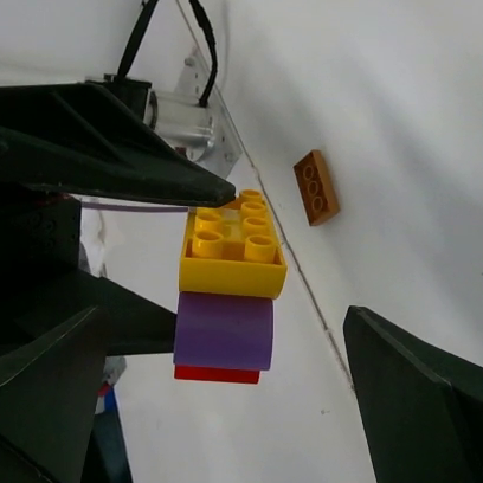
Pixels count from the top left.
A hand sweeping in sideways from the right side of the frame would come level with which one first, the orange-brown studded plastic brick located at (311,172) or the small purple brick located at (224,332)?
The orange-brown studded plastic brick.
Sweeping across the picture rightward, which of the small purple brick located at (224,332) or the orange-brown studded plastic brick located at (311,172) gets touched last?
The orange-brown studded plastic brick.
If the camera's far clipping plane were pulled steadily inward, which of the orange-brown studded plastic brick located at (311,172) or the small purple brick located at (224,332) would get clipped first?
The orange-brown studded plastic brick.
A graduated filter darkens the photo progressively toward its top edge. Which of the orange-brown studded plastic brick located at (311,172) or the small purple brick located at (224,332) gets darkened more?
The orange-brown studded plastic brick.
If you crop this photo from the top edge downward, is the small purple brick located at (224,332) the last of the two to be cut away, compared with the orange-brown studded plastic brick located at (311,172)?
Yes.
